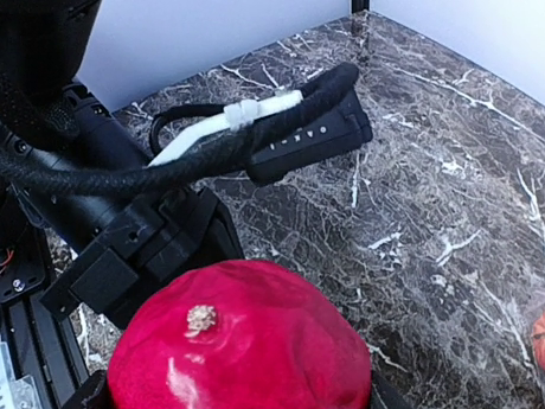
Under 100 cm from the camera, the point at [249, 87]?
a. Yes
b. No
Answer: a. Yes
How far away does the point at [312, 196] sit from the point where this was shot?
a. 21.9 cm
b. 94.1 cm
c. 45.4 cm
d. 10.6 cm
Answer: c. 45.4 cm
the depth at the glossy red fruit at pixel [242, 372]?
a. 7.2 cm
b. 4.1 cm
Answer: a. 7.2 cm
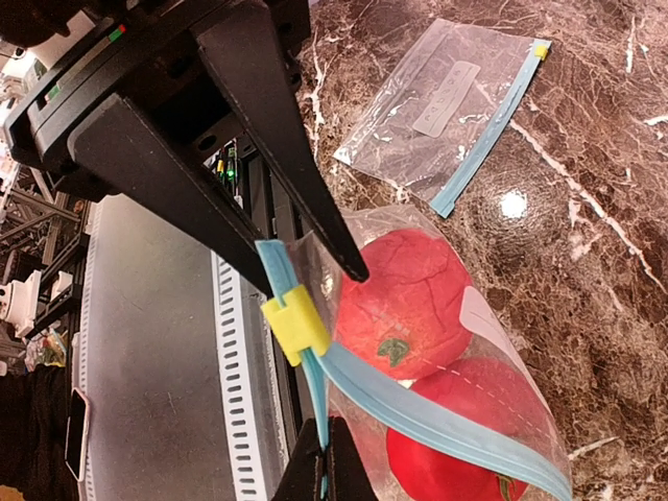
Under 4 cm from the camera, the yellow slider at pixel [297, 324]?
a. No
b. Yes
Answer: a. No
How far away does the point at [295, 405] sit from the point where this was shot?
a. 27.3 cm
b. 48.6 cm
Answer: a. 27.3 cm
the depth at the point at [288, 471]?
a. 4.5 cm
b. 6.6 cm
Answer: b. 6.6 cm
